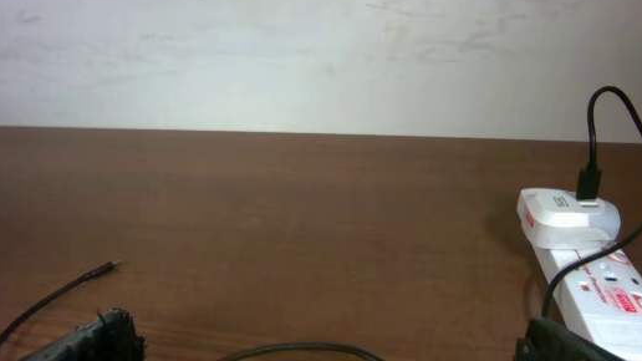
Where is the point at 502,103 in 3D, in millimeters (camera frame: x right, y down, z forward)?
(261, -110, 574)

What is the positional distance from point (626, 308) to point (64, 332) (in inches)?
16.35

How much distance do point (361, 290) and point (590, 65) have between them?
45.2 cm

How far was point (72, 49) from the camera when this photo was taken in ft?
2.089

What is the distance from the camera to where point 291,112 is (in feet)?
2.072

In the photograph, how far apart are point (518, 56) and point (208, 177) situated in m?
0.445

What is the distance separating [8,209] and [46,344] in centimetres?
25.2

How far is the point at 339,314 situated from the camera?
31.7 centimetres

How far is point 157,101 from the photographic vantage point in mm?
658

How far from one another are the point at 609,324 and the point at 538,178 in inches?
10.28

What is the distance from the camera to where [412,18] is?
0.537 metres

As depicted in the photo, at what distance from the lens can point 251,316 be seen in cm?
31.9

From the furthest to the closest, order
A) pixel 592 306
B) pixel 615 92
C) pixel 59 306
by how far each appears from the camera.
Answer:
1. pixel 615 92
2. pixel 59 306
3. pixel 592 306

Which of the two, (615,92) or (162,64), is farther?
(162,64)

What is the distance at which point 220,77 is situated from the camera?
0.622m

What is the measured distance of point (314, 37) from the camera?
22.47 inches

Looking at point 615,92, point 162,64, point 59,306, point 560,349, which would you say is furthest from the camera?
point 162,64

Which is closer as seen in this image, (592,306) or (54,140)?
(592,306)

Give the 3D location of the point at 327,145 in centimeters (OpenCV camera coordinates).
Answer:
(1.1, -5.3, 60.3)

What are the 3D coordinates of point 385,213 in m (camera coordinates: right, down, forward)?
(0.070, 0.036, 0.439)

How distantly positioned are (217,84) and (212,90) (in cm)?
1.4

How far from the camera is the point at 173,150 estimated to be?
610 millimetres

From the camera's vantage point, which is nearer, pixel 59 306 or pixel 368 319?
pixel 368 319
